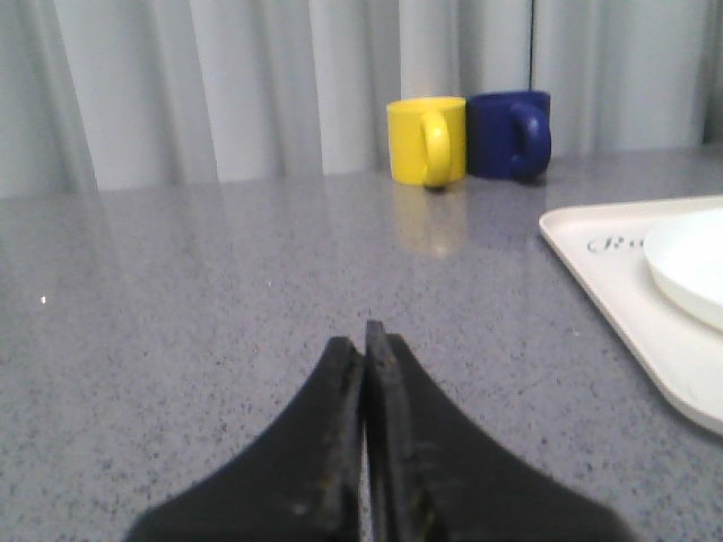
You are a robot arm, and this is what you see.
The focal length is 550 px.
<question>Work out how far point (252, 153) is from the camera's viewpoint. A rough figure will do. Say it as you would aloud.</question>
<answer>Seventy centimetres.</answer>
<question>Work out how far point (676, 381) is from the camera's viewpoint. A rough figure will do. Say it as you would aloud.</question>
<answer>Twenty-six centimetres.</answer>
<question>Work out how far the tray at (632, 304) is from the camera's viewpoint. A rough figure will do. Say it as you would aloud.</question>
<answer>Thirty-three centimetres.</answer>
